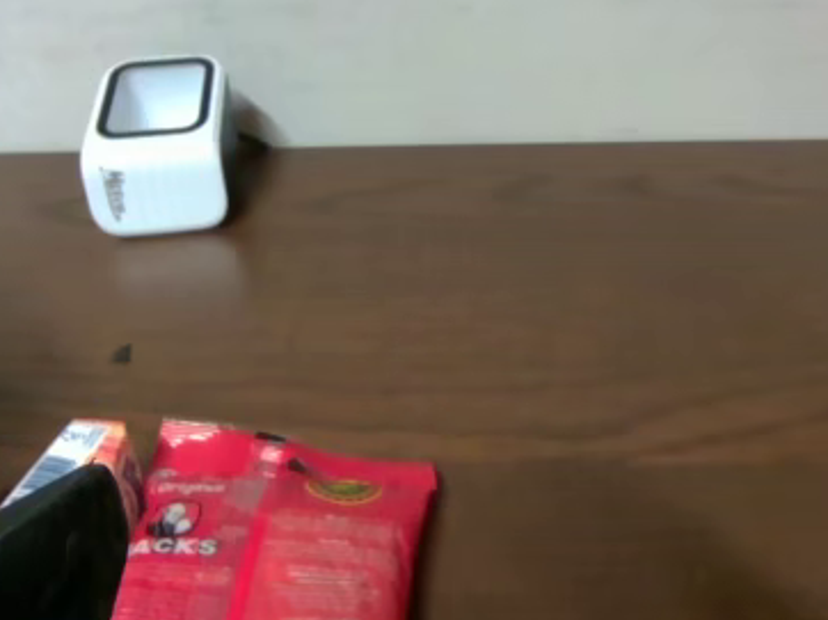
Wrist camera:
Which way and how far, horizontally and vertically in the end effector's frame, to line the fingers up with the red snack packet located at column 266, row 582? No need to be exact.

Left by 7 centimetres, down by 12 centimetres

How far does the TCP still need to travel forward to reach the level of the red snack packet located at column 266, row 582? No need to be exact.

10 centimetres

